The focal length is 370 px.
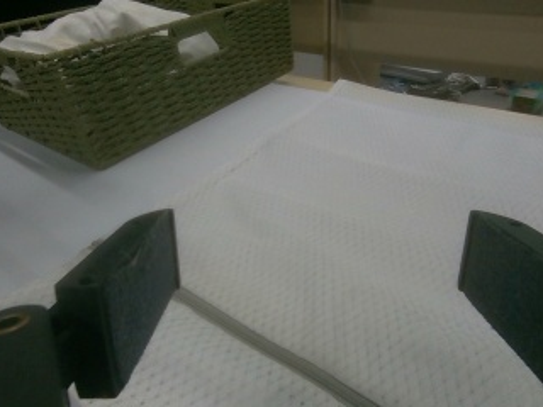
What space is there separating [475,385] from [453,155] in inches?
9.88

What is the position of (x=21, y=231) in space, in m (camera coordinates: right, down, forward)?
(-0.217, 0.024, 0.326)

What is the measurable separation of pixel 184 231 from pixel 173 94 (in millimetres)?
207

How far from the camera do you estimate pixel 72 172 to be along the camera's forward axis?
1.332 feet

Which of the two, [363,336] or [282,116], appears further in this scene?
[282,116]

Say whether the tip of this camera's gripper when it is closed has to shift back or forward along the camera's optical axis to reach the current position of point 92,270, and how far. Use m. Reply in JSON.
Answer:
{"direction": "back", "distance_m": 0.043}

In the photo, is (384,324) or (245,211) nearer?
(384,324)

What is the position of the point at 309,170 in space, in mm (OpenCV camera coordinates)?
(39, -34, 376)

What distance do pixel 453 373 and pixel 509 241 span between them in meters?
0.15

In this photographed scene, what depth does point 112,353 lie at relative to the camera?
0.07 m

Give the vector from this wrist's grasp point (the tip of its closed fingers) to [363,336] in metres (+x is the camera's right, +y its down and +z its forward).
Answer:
(0.043, 0.074, 0.110)

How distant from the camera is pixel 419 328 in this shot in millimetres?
224

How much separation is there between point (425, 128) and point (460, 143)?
48mm

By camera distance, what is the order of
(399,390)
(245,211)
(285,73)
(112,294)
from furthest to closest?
(285,73), (245,211), (399,390), (112,294)

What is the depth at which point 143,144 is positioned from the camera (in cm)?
43.8

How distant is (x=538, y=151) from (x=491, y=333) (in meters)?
0.25

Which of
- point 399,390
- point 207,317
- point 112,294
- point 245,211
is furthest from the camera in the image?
point 245,211

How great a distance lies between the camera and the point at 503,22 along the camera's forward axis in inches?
45.94

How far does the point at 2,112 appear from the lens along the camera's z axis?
47.4cm

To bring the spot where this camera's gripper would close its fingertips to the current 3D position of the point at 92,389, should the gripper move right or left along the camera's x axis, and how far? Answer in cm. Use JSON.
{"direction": "left", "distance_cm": 4.6}

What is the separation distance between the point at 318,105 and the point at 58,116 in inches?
12.17

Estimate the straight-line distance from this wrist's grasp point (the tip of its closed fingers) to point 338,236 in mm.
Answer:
190

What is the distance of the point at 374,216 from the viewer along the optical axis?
1.025 feet

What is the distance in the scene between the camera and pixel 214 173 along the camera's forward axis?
15.11 inches

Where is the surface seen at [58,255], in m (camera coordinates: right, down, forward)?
(-0.169, 0.041, 0.299)

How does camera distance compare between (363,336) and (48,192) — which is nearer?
(363,336)

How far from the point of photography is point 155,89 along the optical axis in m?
0.42
